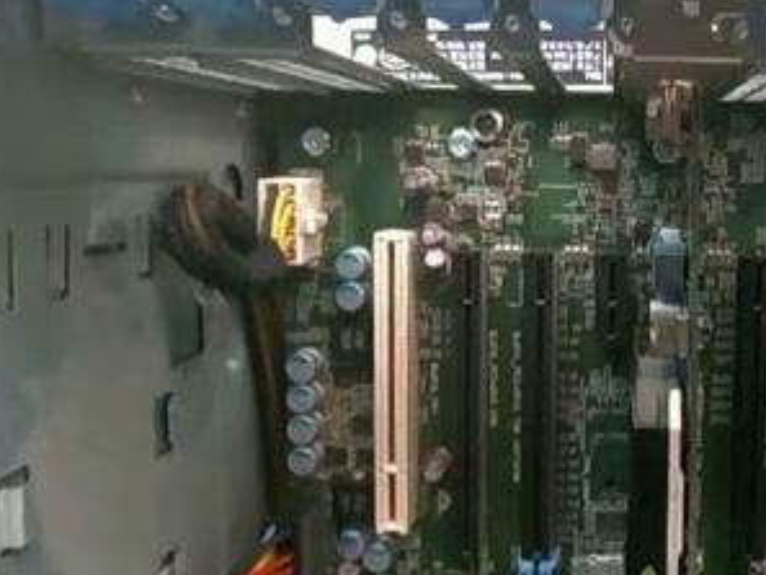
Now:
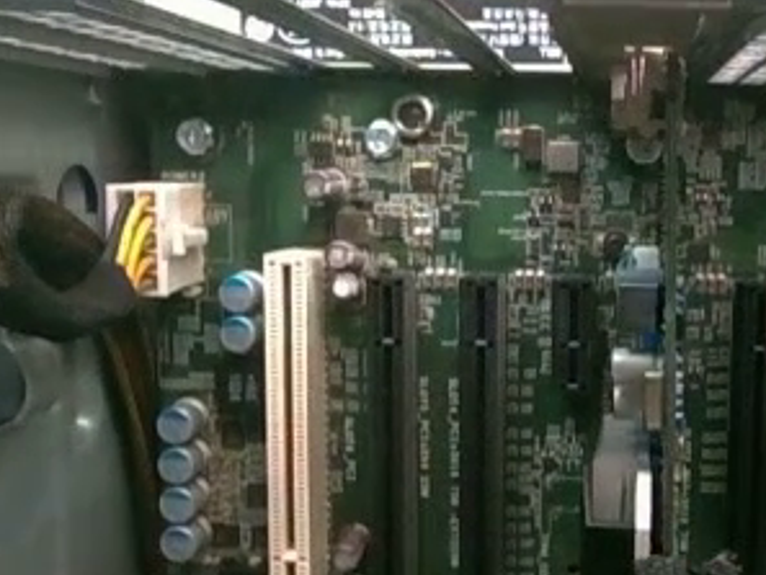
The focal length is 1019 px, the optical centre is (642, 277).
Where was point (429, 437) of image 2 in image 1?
[497, 378]
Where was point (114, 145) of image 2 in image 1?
[253, 148]
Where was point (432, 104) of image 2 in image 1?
[501, 116]
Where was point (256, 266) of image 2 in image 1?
[365, 243]
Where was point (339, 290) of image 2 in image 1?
[429, 261]
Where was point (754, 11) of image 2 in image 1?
[753, 63]
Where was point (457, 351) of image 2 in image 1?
[521, 310]
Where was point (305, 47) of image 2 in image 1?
[403, 71]
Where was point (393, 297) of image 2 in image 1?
[472, 267]
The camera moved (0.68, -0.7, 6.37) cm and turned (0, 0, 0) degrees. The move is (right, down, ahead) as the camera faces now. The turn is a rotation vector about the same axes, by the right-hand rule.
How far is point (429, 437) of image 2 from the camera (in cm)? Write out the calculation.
Same point in image 1: (497, 378)
Lens distortion: small
Corrected for the turn = (497, 378) rotated by (0, 0, 0) degrees = (497, 378)
Disparity in x = 497 - 429 = 68 px
Pixels from centre = 497 - 642 = -145 px
Depth = (focal length * move right - pixels from centre * move ahead) / disparity = (1019 * 0.68 - (-145) * 6.37) / 68 = (692.92 - (-923.65)) / 68 = 1616.57 / 68 = 23.8 cm
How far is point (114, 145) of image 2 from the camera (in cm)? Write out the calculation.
Same point in image 1: (253, 148)
Lens distortion: small
Corrected for the turn = (253, 148) rotated by (0, 0, 0) degrees = (253, 148)
Disparity in x = 253 - 114 = 139 px
Pixels from centre = 253 - 642 = -389 px
Depth = (focal length * move right - pixels from centre * move ahead) / disparity = (1019 * 0.68 - (-389) * 6.37) / 139 = (692.92 - (-2477.93)) / 139 = 3170.85 / 139 = 22.8 cm
